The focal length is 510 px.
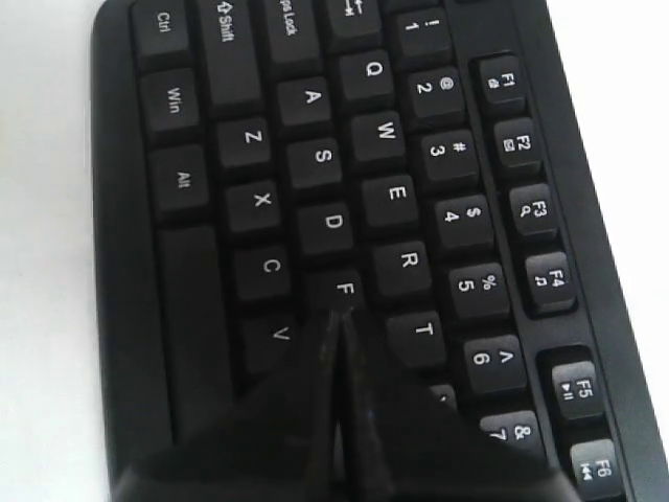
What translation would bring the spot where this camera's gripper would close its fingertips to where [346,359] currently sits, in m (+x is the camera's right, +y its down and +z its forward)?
(0.001, -0.010, -0.024)

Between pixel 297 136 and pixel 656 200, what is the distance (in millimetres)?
114

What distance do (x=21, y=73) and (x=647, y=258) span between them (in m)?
0.210

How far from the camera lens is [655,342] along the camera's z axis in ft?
0.509

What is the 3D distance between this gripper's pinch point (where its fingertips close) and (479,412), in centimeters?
4.0

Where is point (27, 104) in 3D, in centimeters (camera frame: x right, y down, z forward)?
(-10.1, -4.2, 17.2)

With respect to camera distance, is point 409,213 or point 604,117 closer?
point 409,213

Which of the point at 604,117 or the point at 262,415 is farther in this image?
the point at 604,117

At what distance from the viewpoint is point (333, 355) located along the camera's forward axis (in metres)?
0.094

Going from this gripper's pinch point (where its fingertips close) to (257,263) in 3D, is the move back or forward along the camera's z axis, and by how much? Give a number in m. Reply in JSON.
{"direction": "forward", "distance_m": 0.022}

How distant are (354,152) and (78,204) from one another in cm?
9.1

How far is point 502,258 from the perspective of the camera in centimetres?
14.2

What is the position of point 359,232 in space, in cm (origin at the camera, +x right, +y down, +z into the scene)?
(0.7, 0.1, 14.4)

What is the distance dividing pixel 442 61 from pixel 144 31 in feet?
0.293

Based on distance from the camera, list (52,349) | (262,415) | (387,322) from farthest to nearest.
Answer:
(52,349) > (387,322) > (262,415)

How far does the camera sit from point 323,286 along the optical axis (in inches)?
5.51

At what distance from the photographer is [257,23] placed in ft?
0.507

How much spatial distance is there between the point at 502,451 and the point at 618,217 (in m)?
0.124

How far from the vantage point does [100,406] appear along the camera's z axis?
0.154 meters

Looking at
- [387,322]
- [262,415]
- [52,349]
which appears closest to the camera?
[262,415]

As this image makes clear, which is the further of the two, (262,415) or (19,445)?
(19,445)

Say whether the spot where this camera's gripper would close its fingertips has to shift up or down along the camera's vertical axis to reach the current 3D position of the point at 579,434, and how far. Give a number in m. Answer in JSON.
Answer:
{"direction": "down", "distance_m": 0.018}

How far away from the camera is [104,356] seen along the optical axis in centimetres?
14.5

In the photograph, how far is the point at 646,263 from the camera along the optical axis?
160 millimetres

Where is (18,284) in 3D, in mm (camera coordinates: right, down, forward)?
(-98, 17, 162)

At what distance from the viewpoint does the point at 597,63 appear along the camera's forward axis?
0.558 ft

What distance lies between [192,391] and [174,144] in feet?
0.227
